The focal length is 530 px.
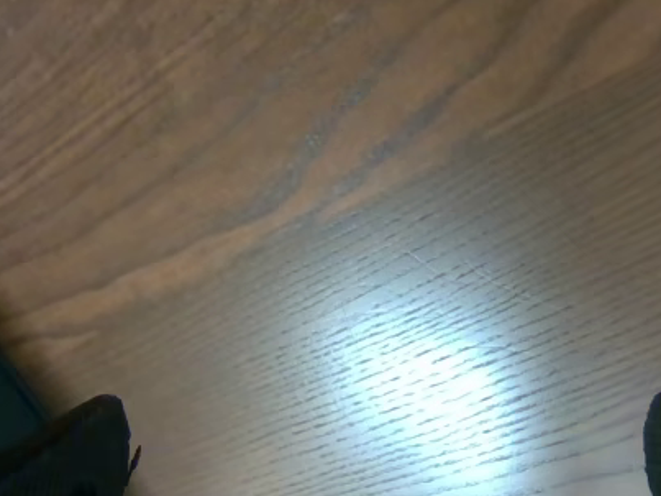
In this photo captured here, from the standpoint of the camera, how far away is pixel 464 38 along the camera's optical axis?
0.19 m

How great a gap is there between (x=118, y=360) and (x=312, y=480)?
0.12 m

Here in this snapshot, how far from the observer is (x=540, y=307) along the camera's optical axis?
0.702 feet

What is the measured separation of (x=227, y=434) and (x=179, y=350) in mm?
53

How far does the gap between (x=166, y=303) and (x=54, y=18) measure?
0.434 feet

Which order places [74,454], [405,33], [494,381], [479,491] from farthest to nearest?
[479,491] → [494,381] → [405,33] → [74,454]

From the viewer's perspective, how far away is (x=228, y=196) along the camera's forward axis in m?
0.24

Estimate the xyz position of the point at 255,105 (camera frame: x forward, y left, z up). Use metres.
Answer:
(0.218, 0.030, 0.058)

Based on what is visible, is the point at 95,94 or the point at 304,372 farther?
the point at 304,372

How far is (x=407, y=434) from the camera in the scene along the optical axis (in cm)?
25.5

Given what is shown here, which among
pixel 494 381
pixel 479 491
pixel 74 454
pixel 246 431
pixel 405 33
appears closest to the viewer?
pixel 74 454

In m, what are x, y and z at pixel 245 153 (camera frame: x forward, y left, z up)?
(0.227, 0.035, 0.040)

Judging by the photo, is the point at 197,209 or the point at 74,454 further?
the point at 197,209

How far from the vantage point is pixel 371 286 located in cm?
23.3

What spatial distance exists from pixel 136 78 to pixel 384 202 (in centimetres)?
11.6

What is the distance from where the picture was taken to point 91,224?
26.3 cm

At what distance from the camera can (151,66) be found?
225 mm

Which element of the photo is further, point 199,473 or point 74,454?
point 199,473

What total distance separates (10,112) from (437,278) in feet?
0.68

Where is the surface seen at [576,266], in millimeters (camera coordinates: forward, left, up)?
(204, -98, -8)

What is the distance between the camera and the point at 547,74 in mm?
182

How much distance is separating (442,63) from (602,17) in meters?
0.06

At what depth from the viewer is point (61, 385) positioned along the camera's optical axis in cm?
30.9
